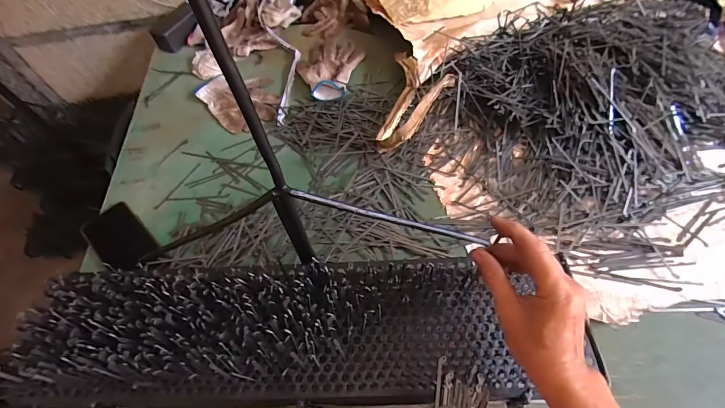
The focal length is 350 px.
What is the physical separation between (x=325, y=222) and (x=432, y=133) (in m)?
0.26

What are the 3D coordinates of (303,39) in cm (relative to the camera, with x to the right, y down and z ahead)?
(-13.9, -38.7, 83.2)

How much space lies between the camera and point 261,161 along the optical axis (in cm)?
64.2

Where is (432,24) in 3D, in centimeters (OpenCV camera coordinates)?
(16.1, -41.5, 81.3)

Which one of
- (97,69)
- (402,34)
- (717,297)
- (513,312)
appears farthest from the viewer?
(97,69)

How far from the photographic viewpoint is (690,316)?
43.9 cm

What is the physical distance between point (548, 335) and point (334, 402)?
0.690 feet

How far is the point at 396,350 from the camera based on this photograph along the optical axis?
36.3cm

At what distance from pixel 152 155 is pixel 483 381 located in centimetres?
66.0

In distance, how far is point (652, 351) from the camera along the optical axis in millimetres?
425

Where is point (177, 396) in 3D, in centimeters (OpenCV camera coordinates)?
(-18.7, 19.5, 35.7)

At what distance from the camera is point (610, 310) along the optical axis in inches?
17.27

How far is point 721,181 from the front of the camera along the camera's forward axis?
0.54 metres

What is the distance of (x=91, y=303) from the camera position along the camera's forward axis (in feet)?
1.23

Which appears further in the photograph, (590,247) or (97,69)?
(97,69)

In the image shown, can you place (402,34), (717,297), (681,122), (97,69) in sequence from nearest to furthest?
(717,297), (681,122), (402,34), (97,69)

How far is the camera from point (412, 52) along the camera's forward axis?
2.241ft

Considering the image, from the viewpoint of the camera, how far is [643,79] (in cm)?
57.4

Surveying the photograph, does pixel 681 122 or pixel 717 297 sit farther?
pixel 681 122

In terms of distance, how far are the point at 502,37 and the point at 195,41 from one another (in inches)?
27.48

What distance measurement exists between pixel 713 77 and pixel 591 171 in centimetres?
33.5

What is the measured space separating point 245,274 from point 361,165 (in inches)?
11.71

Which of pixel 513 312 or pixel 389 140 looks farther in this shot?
pixel 389 140
